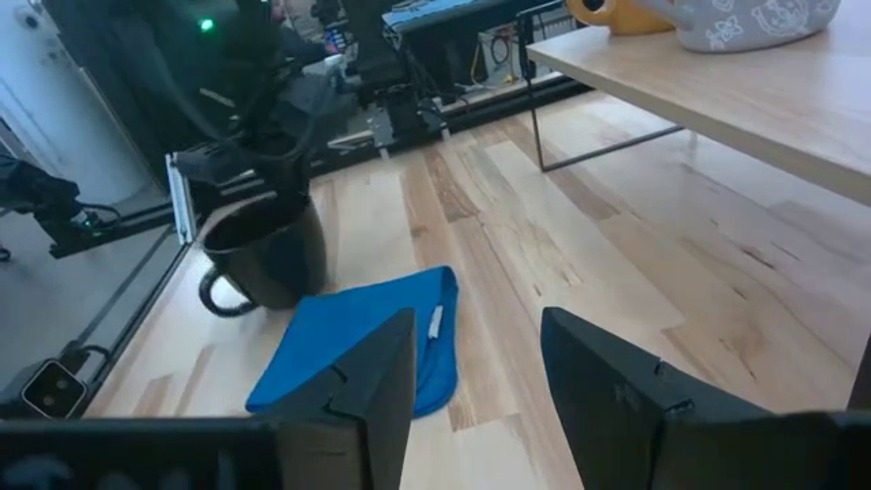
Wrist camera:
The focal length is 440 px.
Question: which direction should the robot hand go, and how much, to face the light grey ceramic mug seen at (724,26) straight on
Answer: 6.8 inches to the right; 3.5 inches up

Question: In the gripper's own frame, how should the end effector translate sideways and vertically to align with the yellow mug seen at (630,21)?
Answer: 6.3 inches to the right; 4.2 inches up

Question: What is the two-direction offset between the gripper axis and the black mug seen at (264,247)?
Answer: 6.5 inches to the left; 3.3 inches down

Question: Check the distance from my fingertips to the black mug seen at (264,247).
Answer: 12.9 inches

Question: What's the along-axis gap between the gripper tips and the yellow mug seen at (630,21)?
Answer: 13.0 inches

